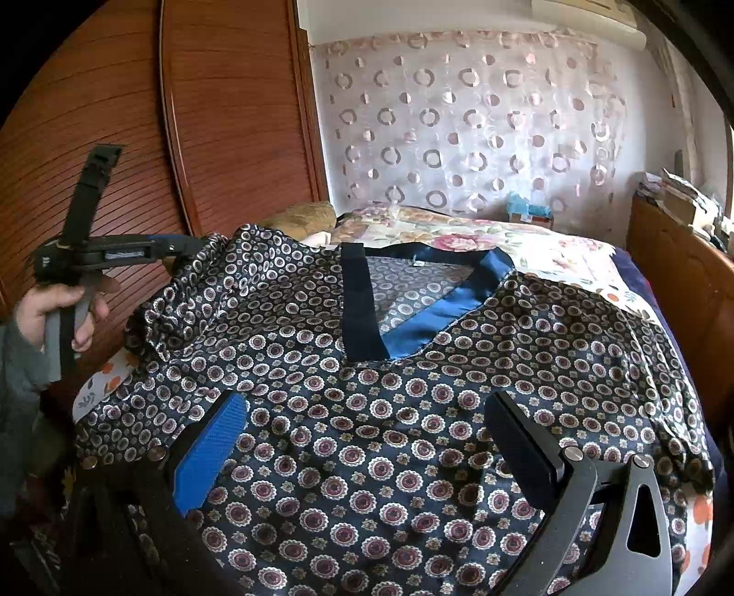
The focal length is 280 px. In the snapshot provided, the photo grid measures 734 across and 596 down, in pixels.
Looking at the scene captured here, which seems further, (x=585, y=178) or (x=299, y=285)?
(x=585, y=178)

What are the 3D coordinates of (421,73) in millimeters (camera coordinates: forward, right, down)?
(1428, 404, -1698)

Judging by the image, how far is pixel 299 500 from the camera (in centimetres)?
13.0

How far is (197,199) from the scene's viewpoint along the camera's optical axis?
0.751 meters

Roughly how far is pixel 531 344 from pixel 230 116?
1.110 metres

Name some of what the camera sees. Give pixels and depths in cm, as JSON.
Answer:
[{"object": "patterned garment", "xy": [390, 412], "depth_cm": 18.1}, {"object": "sleeve", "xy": [192, 284], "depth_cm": 29.5}, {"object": "bed", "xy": [564, 256], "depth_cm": 94.9}]

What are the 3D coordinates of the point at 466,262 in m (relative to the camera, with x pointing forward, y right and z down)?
(0.378, 0.144, -0.073)

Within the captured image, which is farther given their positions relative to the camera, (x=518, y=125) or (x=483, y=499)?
(x=518, y=125)

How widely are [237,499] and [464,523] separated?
0.413 feet

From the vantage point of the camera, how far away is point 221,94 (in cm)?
68.1

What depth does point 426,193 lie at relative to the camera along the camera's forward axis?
77.54 inches

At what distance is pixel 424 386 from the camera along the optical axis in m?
0.194

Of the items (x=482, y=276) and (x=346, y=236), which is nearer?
(x=482, y=276)

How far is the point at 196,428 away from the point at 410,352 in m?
0.183

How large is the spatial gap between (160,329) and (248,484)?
19.9 centimetres

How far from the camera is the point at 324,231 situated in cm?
49.7

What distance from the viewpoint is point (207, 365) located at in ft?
0.771

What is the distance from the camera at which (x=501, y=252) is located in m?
0.338
